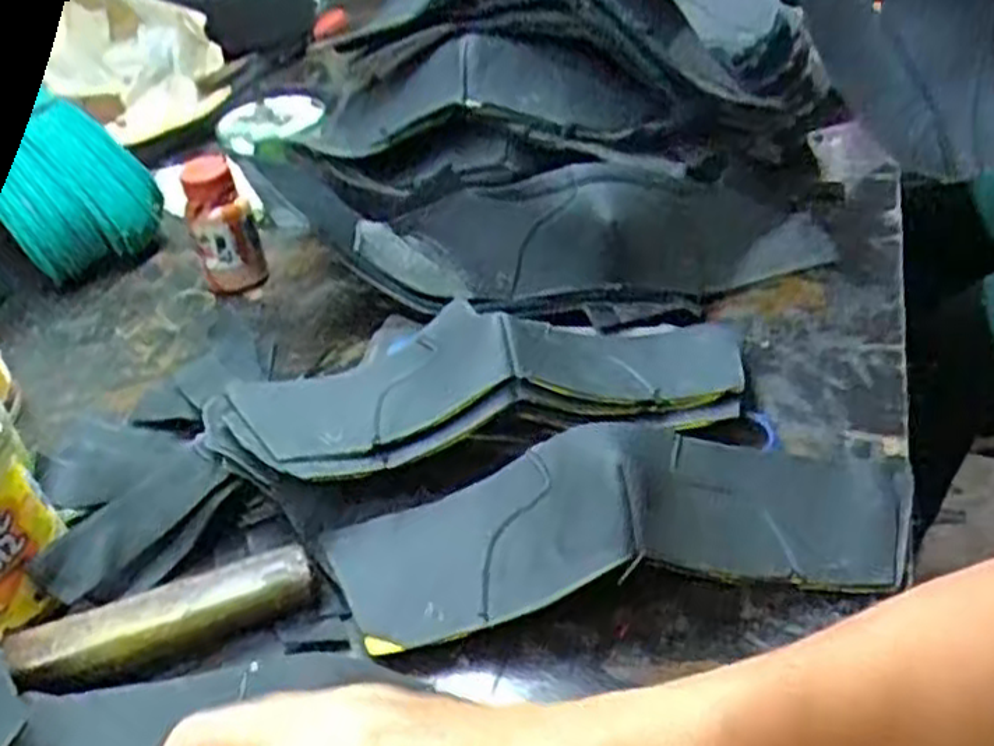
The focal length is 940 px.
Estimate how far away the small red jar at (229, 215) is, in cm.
73.5
